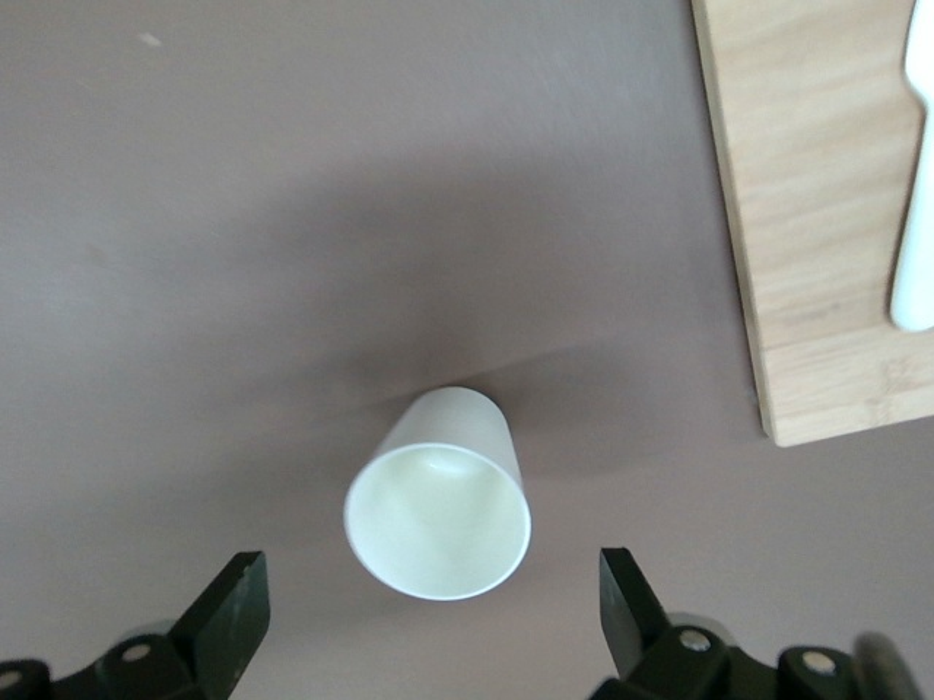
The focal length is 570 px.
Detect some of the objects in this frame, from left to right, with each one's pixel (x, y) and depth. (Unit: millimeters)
- white cup: [440, 511]; 286 mm
- wooden cutting board: [816, 118]; 228 mm

